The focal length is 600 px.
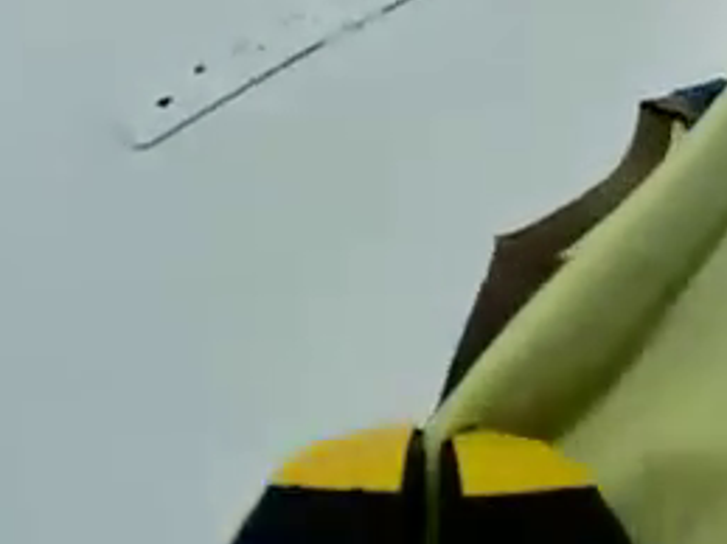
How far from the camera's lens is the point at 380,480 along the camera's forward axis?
95 mm

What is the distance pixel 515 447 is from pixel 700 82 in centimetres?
26.8

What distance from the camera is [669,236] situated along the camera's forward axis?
0.580 feet

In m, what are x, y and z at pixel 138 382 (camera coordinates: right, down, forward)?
(-0.086, 0.044, 0.214)

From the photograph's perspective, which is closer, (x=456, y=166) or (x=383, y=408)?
(x=383, y=408)

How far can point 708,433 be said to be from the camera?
14.9cm

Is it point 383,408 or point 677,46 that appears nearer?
point 383,408

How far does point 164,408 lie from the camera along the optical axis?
0.206m

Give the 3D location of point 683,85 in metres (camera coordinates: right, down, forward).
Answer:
(0.173, -0.098, 0.277)

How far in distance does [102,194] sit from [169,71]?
11.0 centimetres

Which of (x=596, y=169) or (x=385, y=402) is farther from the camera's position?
(x=596, y=169)

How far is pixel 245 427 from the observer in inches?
7.78

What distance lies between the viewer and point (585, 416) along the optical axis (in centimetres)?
15.9

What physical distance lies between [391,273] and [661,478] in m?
0.126

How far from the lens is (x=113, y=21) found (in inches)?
16.43

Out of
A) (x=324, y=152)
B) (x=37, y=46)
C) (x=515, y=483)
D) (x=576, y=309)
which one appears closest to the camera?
(x=515, y=483)

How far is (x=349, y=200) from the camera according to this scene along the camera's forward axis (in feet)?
0.846

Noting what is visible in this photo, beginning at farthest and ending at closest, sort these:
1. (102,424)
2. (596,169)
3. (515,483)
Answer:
(596,169), (102,424), (515,483)

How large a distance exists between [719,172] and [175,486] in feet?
0.744

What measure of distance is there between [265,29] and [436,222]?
20.9 cm

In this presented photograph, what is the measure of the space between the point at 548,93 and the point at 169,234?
0.657 ft

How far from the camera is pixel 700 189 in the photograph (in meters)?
0.186

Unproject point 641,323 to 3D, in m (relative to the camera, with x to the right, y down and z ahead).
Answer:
(0.086, 0.018, 0.171)
